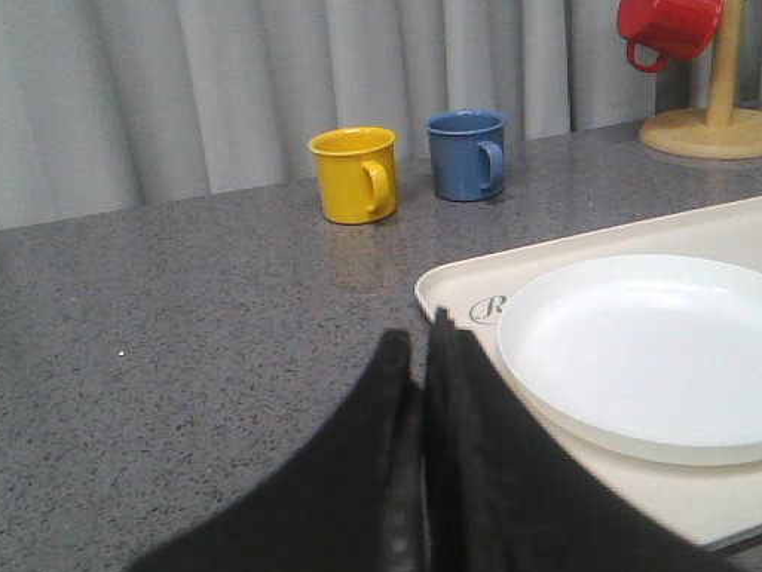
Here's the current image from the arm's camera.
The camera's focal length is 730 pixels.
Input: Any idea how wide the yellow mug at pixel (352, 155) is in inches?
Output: That'd be about 2.6 inches.
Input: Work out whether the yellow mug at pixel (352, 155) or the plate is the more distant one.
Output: The yellow mug, it's more distant.
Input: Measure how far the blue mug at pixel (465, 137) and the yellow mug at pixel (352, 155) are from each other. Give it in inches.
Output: I get 4.0 inches.
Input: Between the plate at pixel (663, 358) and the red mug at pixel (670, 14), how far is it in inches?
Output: About 15.2 inches apart.
